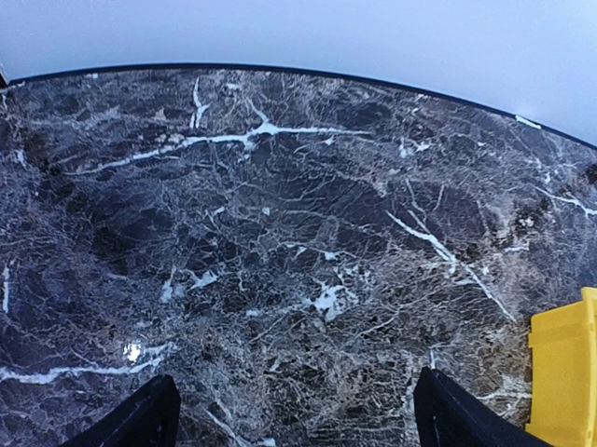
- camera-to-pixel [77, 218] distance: 223 mm.
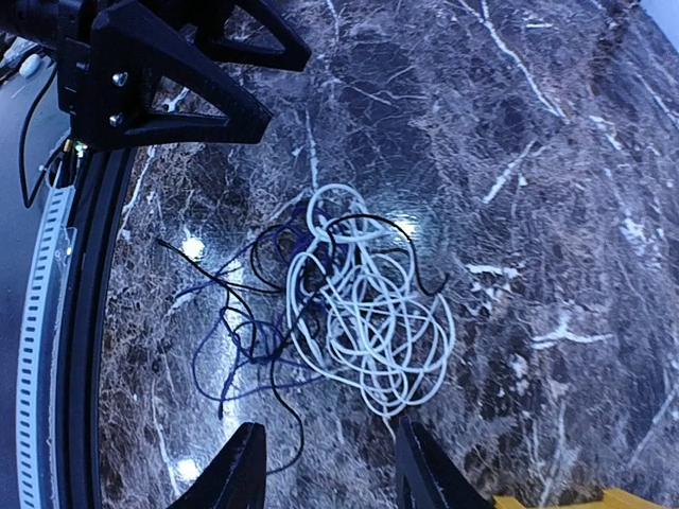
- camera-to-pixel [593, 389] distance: 202 mm.
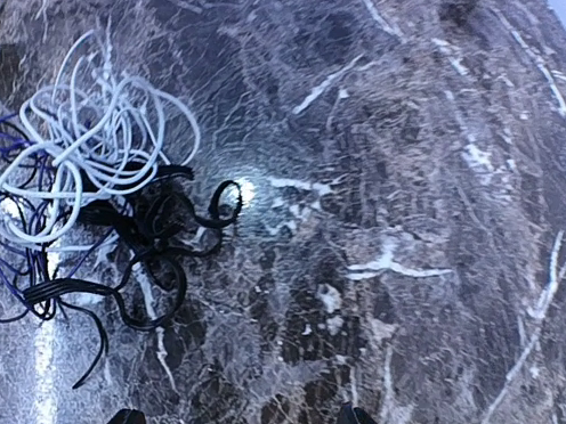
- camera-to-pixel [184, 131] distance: 240 mm.
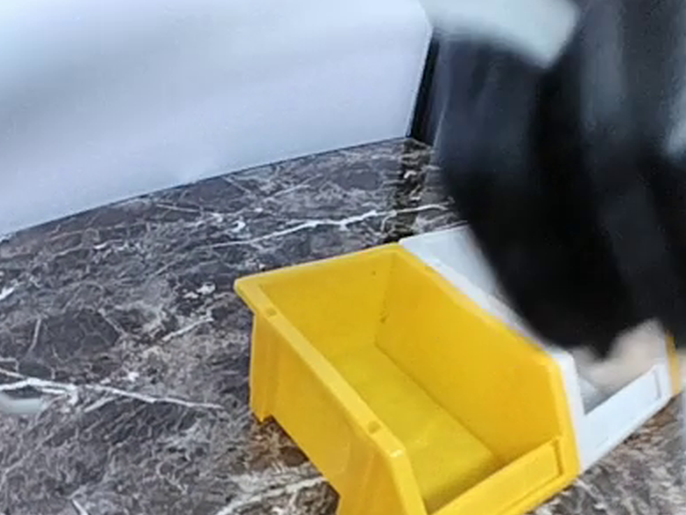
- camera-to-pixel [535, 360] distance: 306 mm.
